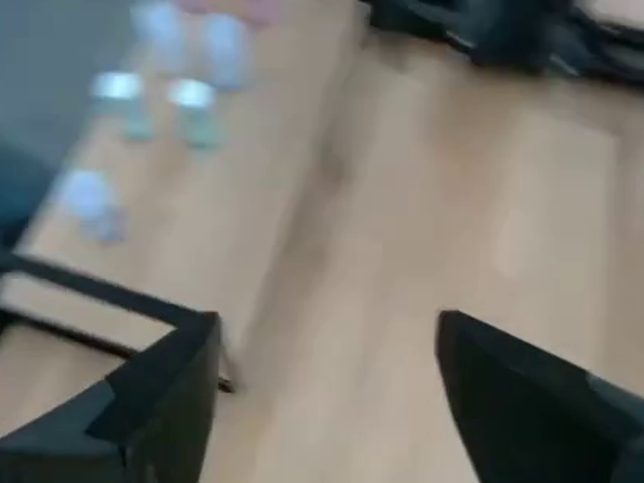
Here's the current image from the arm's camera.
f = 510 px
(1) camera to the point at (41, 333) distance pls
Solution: About 41 centimeters.
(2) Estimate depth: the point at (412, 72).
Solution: About 55 centimeters.
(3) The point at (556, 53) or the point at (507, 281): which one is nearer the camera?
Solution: The point at (507, 281).
